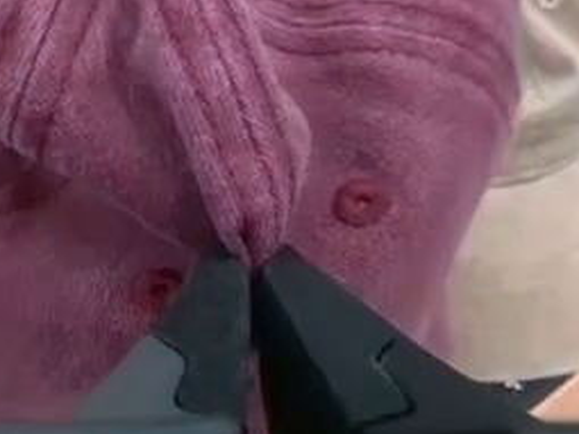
[request] What's the camera depth reading for point (105, 126)?
A: 15.3cm
B: 10.6cm
[reply] B
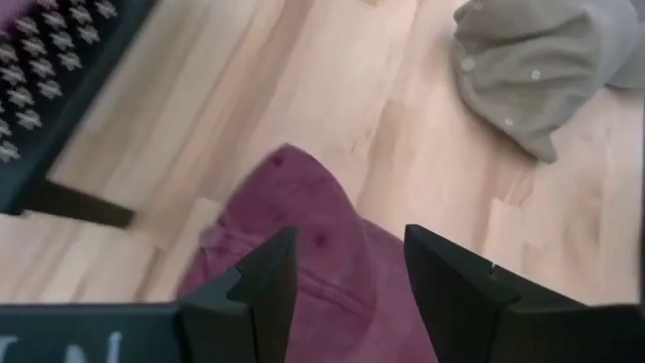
[request] What's the camera depth reading for point (342, 193)?
A: 6.8cm
B: 23.7cm
C: 12.7cm
D: 3.6cm
[reply] B
